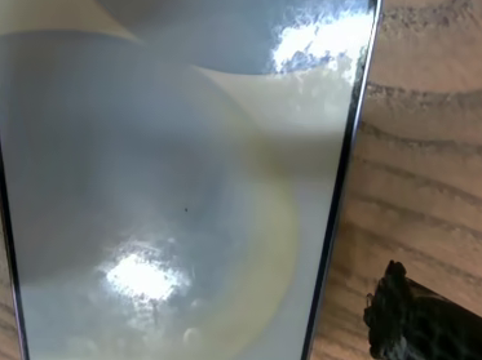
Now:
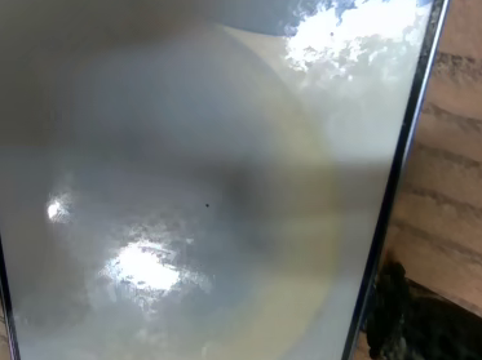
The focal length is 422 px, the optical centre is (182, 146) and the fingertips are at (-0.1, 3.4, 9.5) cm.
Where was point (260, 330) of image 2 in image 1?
[234, 316]
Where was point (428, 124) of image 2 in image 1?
[369, 143]
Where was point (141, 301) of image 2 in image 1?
[131, 292]
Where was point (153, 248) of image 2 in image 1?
[141, 246]
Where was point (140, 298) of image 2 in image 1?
[130, 290]
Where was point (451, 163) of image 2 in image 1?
[391, 175]
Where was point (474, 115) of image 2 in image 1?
[408, 135]
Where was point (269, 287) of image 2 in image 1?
[240, 277]
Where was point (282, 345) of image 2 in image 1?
[253, 328]
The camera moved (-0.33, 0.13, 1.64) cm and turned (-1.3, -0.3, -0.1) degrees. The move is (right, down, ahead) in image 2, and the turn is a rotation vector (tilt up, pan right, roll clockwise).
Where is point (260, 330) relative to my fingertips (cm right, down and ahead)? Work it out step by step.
Same point in image 1: (234, 316)
Lens distortion: small
With the camera's turn undone = (234, 316) rotated by (1.3, 0.3, 0.1) degrees = (235, 305)
Shift in x = 235 - 260 = -25 px
Pixels from centre = 235 - 182 = 53 px
Depth = (focal length * move right - pixels from centre * move ahead) / shift = (422 * (-0.33) - 53 * 1.64) / (-25) = (-139.26 - 86.92) / (-25) = -226.18 / (-25) = 9.0 cm
Right of the camera = (x - centre x) * depth / focal length = (260 - 182) * 9.0 / 422 = 1.7 cm
Down from the camera = (y - centre y) * depth / focal length = (330 - 146) * 9.0 / 422 = 3.9 cm
From the fingertips = (right, down, depth) - fingertips = (1.7, 3.9, 9.0) - (-0.1, 3.4, 9.5) = (1.8, 0.5, -0.5) cm
Between the fingers? yes
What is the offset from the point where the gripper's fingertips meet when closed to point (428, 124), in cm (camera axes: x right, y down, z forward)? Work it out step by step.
Same point in image 1: (369, 143)
Lens distortion: small
With the camera's turn undone = (369, 143) rotated by (1.3, 0.3, 0.1) degrees = (372, 134)
Shift in x = 372 - 428 = -56 px
Pixels from centre = 372 - 182 = 190 px
Depth = (focal length * move right - pixels from centre * move ahead) / shift = (422 * (-0.33) - 190 * 1.64) / (-56) = (-139.26 - 311.6) / (-56) = -450.86 / (-56) = 8.1 cm
Right of the camera = (x - centre x) * depth / focal length = (428 - 182) * 8.1 / 422 = 4.7 cm
Down from the camera = (y - centre y) * depth / focal length = (124 - 146) * 8.1 / 422 = -0.4 cm
From the fingertips = (right, down, depth) - fingertips = (4.7, -0.4, 8.1) - (-0.1, 3.4, 9.5) = (4.8, -3.8, -1.4) cm
Between the fingers? no
